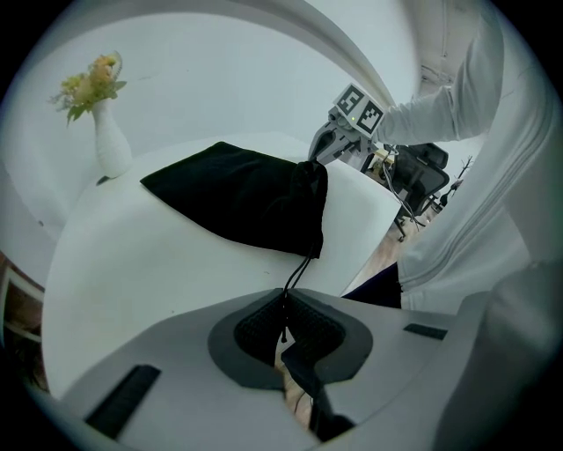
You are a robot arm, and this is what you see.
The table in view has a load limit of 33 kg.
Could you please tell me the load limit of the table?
The table's load limit is 33 kg.
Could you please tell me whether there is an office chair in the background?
Yes, there is.
Estimate the distance between the camera and pixel (211, 178).
21.4 cm.
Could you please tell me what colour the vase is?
White
Find the distance between pixel (292, 298) and the camera.
9.5 cm.
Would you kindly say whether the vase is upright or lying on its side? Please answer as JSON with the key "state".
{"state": "upright"}
